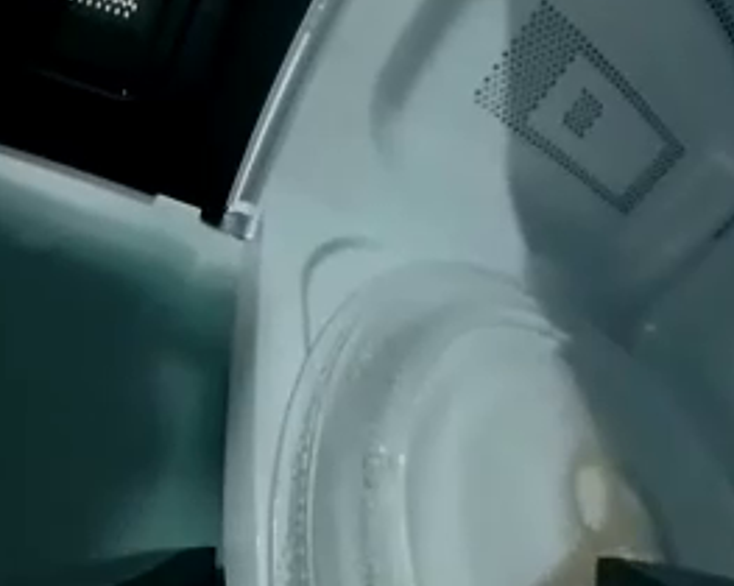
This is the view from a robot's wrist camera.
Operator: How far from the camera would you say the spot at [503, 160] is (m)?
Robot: 0.212
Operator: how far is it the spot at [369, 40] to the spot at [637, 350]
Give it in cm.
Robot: 26.5
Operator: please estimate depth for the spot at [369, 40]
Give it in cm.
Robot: 14.8
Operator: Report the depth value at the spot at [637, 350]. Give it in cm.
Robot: 26.9
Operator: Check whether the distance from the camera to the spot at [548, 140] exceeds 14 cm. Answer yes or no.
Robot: yes
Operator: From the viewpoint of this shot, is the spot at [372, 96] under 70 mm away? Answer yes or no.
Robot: no
